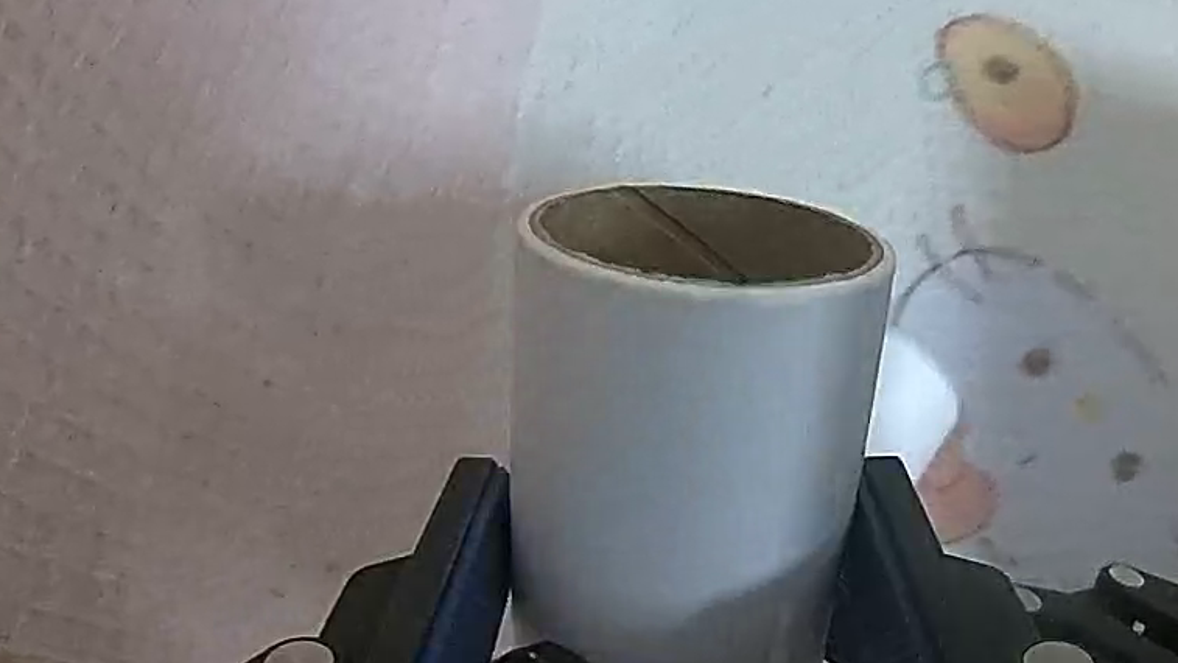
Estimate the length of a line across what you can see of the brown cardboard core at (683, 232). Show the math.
True size ~ 4.0 cm
Opposite edges: (531, 217), (881, 252)
Apparent size = sqrt((881 - 531)**2 + (252 - 217)**2) = 352 px
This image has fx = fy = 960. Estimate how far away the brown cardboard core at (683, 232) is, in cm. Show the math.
Distance from the camera = focal length * true size / apparent size = 960 * 4.0 / 352 = 10.9 cm
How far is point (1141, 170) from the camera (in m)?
0.311
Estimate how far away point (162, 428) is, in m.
0.180
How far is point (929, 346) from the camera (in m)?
0.268
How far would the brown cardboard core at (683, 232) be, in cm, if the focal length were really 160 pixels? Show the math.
Distance from the camera = focal length * true size / apparent size = 160 * 4.0 / 352 = 1.8 cm
